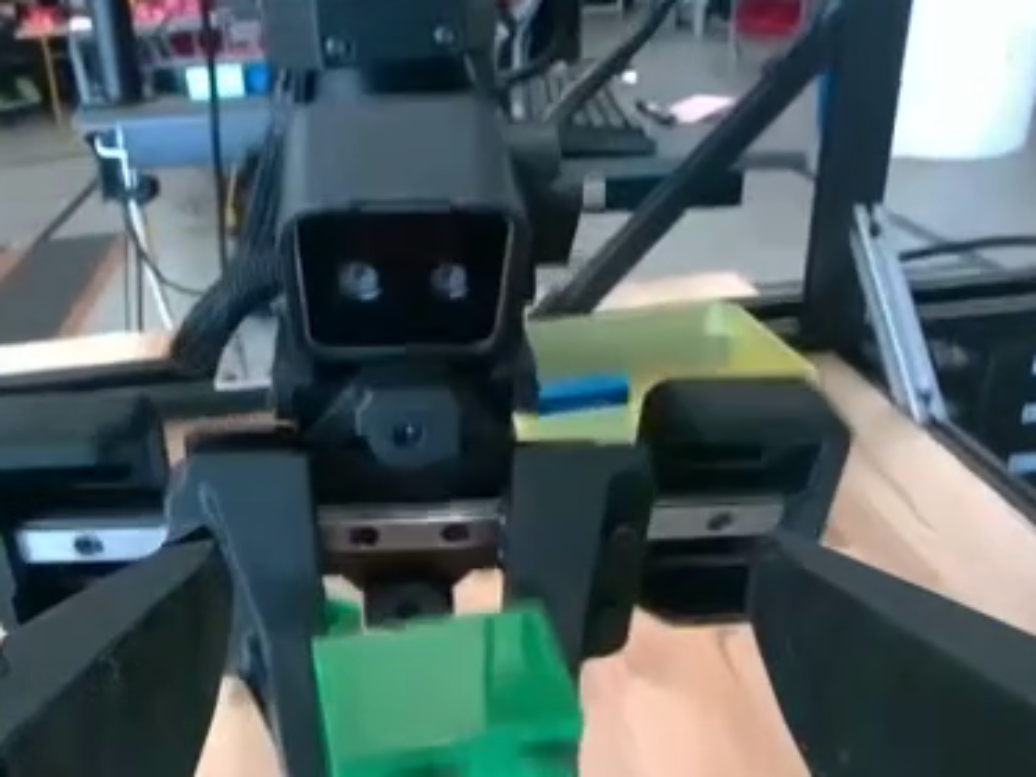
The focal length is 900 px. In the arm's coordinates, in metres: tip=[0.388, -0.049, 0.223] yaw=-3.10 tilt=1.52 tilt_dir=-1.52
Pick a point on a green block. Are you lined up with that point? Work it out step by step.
Green block: at (445, 736)
Going straight down, the gripper lands at: (501, 690)
Gap right in the image ≈ -0.007 m
Gap up in the image ≈ -0.007 m
Image right, in the arm's axes = (cos(yaw), sin(yaw)) = (cos(-3.10), sin(-3.10)) = (-0.999, -0.042)
Image up, in the arm's axes = (-sin(yaw), cos(yaw)) = (0.042, -0.999)
Move = gap right * image right + gap up * image up = -0.007 * (-0.999, -0.042) + (-0.007) * (0.042, -0.999) = (0.007, 0.007) m
Target = tip + move = (0.388, -0.049) + (0.007, 0.007) = (0.395, -0.042) m
Distance to move = sqrt(0.007^2 + 0.007^2) = 0.010 m
Lined up (within 0.02 m)? 0.010 < 0.02, so yes
